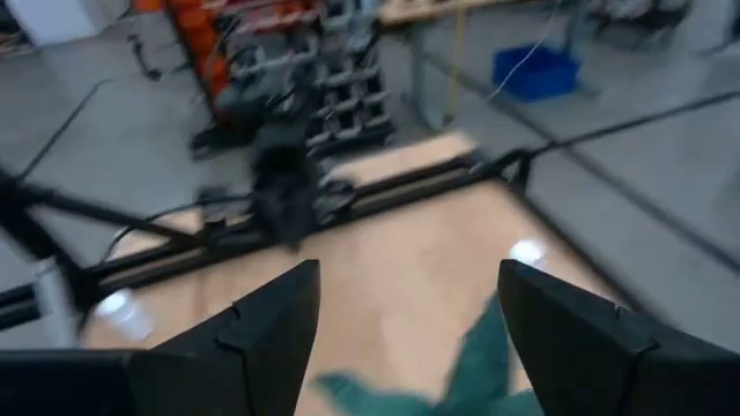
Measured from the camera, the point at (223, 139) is 247.4 centimeters away.
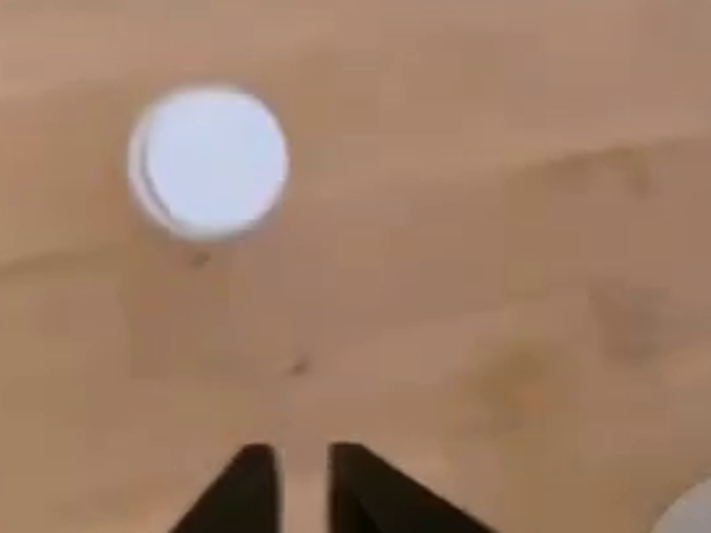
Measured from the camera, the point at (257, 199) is 20.4 centimeters away.
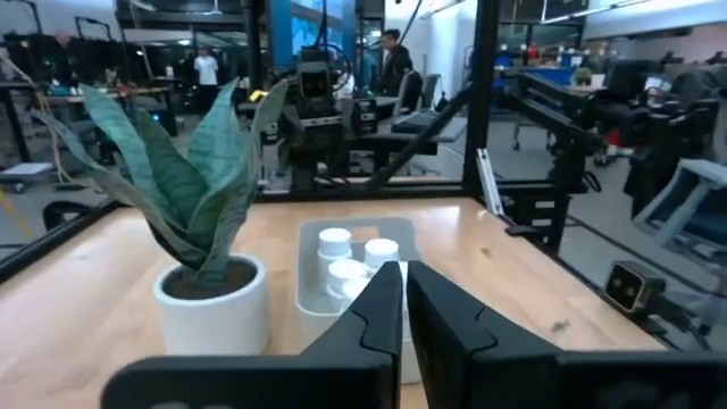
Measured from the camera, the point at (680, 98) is 148.4 centimeters away.
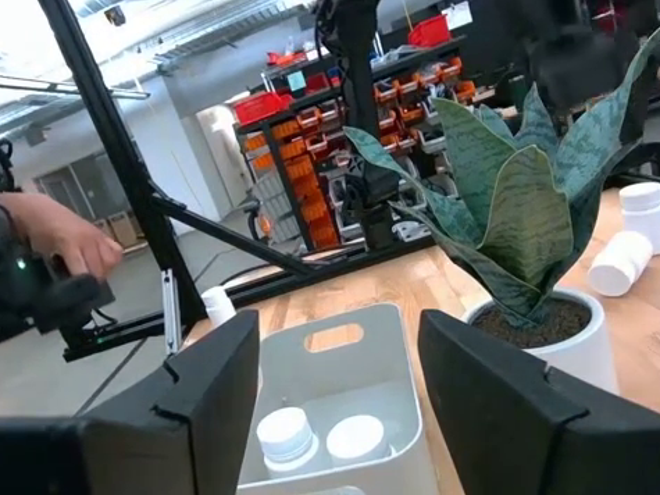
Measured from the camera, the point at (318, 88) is 224.4 centimeters away.
